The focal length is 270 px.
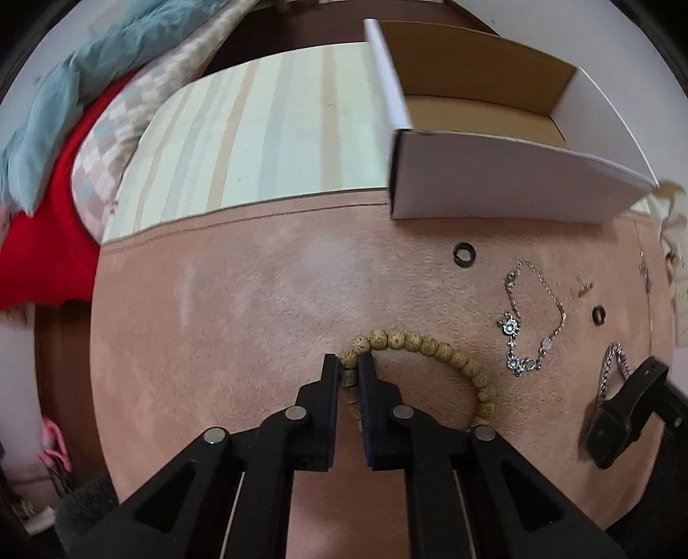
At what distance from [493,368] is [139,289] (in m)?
0.240

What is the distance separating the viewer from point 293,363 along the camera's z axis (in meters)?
0.134

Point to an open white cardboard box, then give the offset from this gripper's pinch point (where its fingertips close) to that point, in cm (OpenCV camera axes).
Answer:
(494, 172), offset (6.5, -8.7, -3.7)

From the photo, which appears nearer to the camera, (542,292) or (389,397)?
(389,397)

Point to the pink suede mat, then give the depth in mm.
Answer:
(257,301), 142 mm

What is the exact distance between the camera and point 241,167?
0.164 metres

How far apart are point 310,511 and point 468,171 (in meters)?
0.196

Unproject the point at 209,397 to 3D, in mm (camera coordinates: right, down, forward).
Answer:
(-81, 62, 134)

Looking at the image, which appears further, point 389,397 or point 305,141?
point 305,141

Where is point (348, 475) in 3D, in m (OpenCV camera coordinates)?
(0.002, 0.099, 0.119)

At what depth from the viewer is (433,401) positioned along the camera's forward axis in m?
0.123

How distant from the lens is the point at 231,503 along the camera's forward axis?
54 millimetres

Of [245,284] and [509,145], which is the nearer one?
[509,145]

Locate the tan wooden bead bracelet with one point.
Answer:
[434,344]

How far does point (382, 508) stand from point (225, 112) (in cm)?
32.2

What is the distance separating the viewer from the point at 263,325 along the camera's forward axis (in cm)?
13.9

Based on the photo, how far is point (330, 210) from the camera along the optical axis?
0.489 ft

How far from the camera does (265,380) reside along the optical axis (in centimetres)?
13.3

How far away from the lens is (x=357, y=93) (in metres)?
0.170
